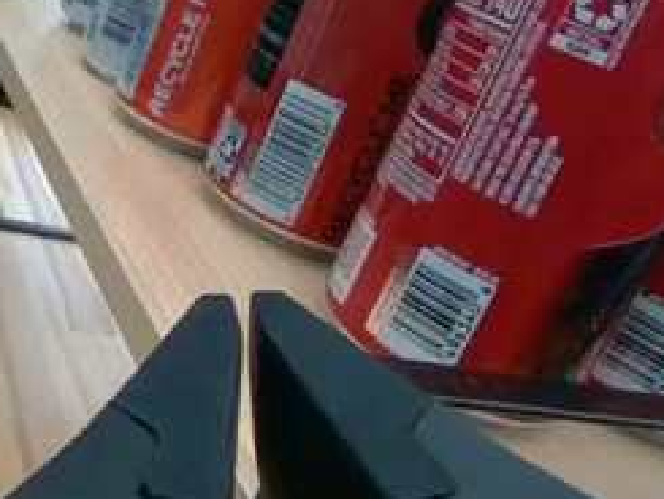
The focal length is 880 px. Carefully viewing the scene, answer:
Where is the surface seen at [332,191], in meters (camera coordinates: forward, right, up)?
(0.256, -0.001, 0.017)

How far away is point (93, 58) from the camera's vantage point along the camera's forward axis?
0.357 metres

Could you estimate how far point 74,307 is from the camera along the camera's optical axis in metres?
0.481

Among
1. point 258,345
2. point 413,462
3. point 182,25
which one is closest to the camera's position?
point 413,462

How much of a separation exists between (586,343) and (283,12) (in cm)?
11.8

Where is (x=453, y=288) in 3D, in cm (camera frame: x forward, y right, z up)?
(20.6, 2.6, -0.8)

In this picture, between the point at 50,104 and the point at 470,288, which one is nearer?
the point at 470,288

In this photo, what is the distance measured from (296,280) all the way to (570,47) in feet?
0.323

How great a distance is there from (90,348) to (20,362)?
47mm

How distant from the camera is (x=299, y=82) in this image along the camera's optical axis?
249 millimetres

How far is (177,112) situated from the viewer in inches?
11.91

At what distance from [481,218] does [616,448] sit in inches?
3.07

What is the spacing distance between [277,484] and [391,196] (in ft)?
0.424

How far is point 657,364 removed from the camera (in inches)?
9.62

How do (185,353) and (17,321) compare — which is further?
(17,321)

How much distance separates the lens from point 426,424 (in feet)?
0.244

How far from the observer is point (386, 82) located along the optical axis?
245mm

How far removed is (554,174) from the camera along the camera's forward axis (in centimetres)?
19.4

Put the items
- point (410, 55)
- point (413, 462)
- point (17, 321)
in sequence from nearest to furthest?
1. point (413, 462)
2. point (410, 55)
3. point (17, 321)

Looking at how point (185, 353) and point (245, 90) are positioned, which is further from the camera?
point (245, 90)

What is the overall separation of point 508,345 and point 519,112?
53 mm

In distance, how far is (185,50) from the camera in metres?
0.297

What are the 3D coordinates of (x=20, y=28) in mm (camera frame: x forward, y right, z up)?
(382, -142, 101)
